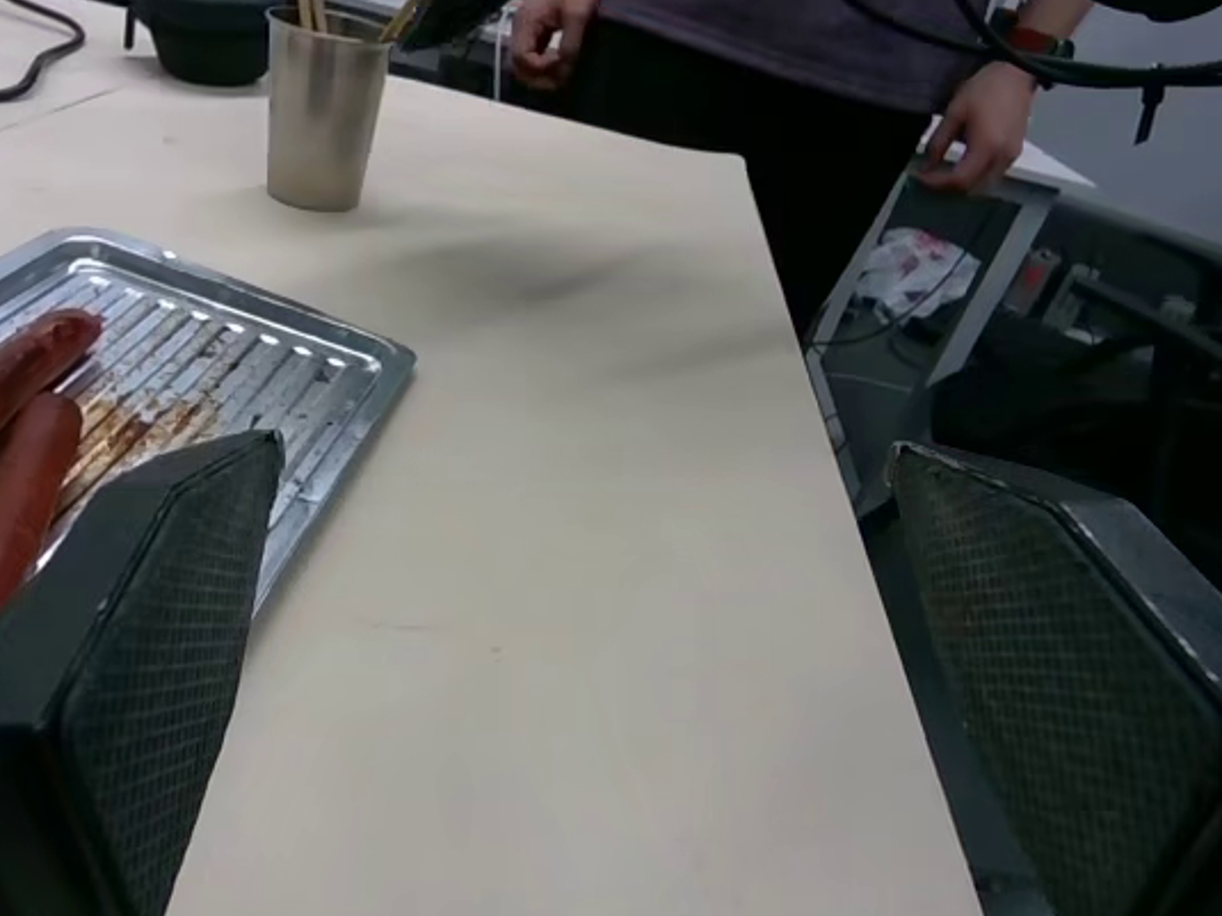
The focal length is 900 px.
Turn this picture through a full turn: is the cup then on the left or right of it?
Left
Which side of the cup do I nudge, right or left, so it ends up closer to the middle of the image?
Left
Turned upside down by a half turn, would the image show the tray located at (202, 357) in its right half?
Yes
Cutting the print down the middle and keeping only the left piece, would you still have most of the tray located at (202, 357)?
Yes
